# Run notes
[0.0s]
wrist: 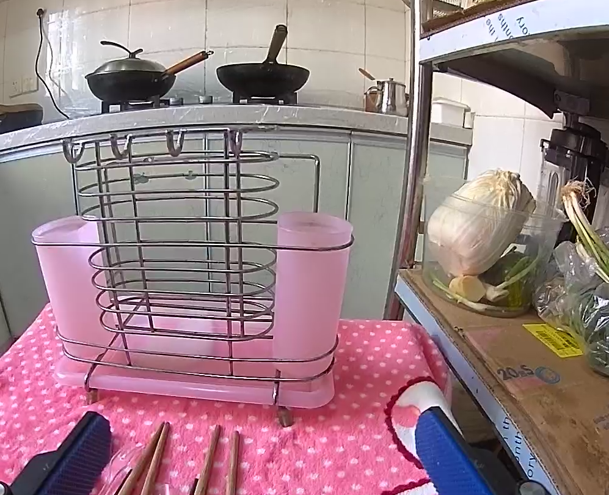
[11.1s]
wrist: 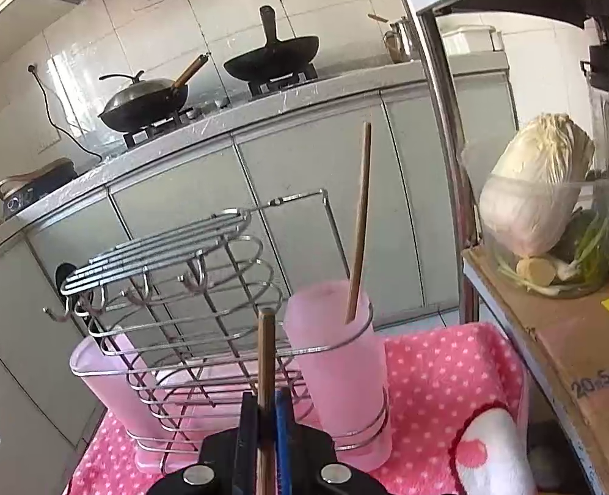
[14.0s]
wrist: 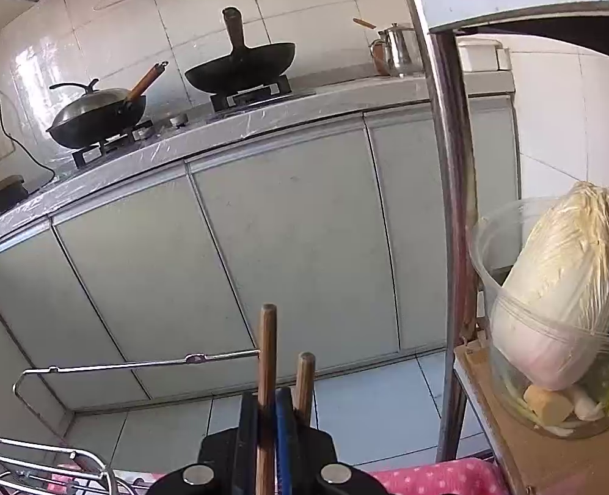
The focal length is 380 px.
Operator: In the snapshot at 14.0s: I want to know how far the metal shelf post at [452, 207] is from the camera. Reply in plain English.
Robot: It's roughly 36.6 centimeters from the lens.
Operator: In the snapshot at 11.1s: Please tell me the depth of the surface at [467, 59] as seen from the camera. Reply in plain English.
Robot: Around 84.3 centimeters.
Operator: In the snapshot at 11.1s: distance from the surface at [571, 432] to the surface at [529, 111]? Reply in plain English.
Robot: Best guess: 86.3 centimeters.
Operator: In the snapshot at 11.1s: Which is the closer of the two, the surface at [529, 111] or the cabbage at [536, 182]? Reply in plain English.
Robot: The cabbage at [536, 182] is the nearer one.
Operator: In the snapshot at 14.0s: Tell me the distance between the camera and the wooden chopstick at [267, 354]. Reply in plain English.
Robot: 11.8 centimeters.
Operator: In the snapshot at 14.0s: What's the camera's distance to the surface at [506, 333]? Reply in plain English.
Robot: The depth is 27.8 centimeters.
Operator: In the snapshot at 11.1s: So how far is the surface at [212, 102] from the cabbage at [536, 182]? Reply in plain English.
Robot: It comes to 132.8 centimeters.
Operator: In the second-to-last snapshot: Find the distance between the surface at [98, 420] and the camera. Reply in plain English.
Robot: Its depth is about 111.3 centimeters.
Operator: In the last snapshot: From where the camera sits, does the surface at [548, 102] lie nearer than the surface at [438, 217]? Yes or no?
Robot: Yes
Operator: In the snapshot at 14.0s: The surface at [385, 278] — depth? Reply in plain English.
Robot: 93.6 centimeters from the camera.
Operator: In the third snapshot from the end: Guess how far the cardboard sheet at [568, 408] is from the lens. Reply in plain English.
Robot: It's about 27.5 centimeters away.
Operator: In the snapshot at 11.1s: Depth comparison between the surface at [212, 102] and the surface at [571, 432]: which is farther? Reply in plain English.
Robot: The more distant is the surface at [212, 102].
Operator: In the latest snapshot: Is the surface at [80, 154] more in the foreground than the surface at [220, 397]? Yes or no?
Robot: Yes
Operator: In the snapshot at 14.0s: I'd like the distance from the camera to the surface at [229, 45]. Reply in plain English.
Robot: I'd say 117.3 centimeters.
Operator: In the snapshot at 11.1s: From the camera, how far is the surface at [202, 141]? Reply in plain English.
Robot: The depth is 93.4 centimeters.
